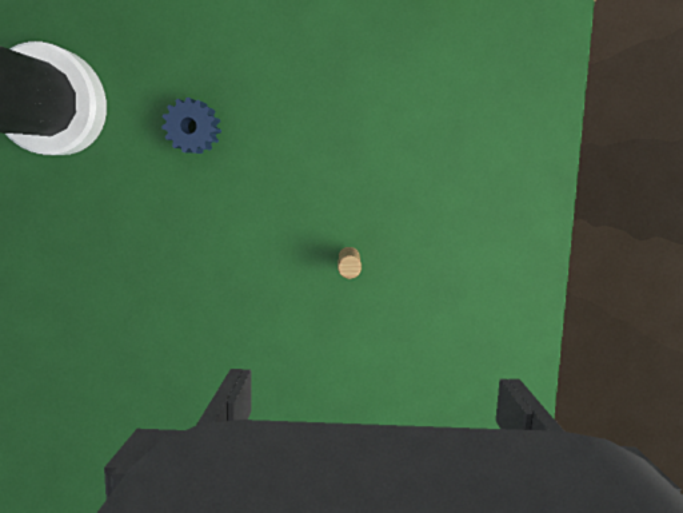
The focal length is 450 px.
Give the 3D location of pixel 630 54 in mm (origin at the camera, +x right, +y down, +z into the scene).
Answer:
(518, -363, 811)

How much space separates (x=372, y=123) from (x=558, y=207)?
185 millimetres

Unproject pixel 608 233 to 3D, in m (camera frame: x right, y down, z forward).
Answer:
(0.520, -0.045, 0.879)

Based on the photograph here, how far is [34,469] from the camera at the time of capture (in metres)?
0.47

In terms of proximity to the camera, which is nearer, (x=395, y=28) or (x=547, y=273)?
(x=395, y=28)

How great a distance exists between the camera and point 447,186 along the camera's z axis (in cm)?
40.8

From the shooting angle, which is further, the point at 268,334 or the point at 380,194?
the point at 268,334

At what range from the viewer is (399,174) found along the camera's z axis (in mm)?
406

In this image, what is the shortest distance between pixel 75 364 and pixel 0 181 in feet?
0.60

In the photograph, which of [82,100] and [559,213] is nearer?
[82,100]

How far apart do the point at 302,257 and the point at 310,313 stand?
55 mm

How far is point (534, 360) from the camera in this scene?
441 millimetres

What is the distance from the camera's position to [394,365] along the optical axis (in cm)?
44.3

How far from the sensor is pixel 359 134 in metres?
0.40

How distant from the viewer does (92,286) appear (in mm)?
429

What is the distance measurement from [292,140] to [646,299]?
2.285 ft

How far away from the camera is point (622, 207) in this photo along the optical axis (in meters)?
0.84
